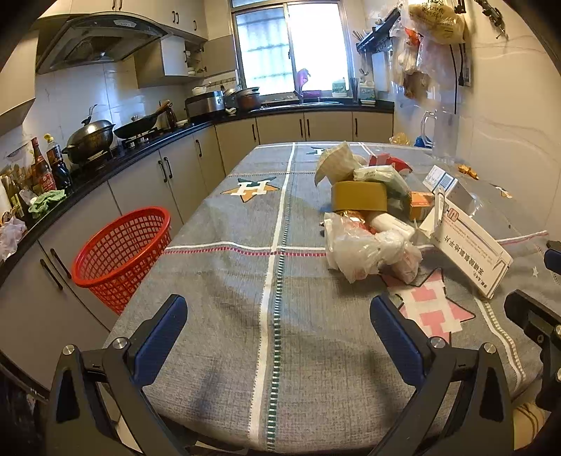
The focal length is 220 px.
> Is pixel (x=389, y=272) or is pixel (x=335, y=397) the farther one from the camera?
pixel (x=389, y=272)
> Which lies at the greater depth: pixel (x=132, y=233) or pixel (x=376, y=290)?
pixel (x=132, y=233)
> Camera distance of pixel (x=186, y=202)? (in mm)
1253
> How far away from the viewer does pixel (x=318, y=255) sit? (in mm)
217
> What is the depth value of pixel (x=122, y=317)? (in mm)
161
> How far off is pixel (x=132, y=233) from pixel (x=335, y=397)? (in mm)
438
